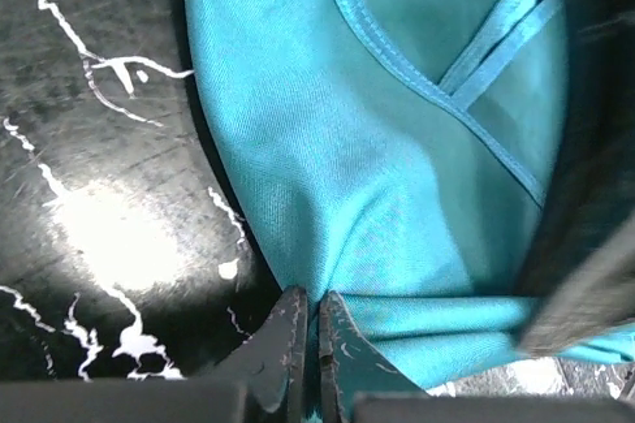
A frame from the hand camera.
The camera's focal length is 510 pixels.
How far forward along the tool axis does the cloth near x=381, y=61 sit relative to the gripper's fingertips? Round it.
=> approx. 8 centimeters
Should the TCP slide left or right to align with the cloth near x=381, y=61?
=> right
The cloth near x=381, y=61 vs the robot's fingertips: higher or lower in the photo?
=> higher
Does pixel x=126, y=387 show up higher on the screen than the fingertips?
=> no
